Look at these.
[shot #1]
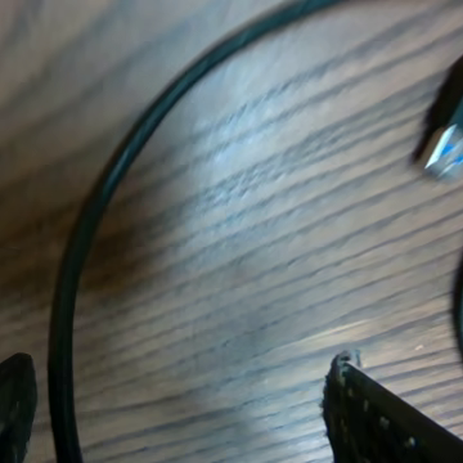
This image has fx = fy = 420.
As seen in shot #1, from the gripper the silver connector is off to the right.
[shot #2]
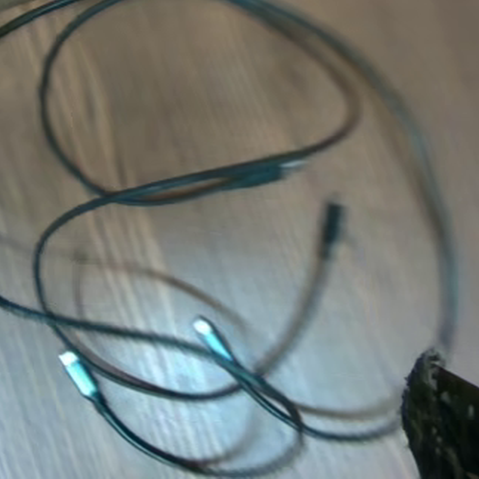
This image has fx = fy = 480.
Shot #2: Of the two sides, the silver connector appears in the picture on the left.
